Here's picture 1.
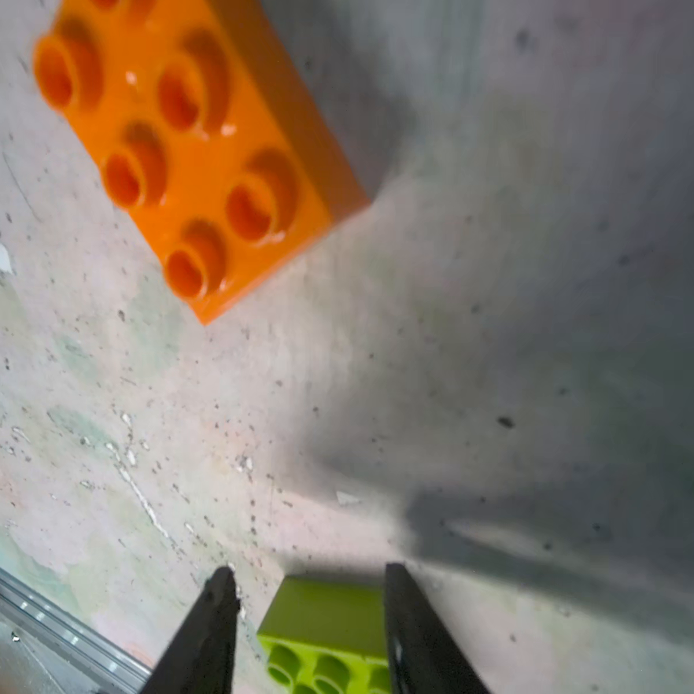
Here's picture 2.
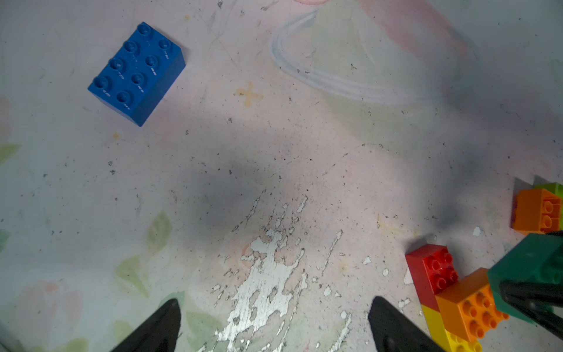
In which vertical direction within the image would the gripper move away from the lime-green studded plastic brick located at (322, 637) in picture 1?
Up.
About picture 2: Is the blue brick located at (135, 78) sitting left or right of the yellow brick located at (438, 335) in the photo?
Left.
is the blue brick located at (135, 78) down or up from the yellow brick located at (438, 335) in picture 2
Up.
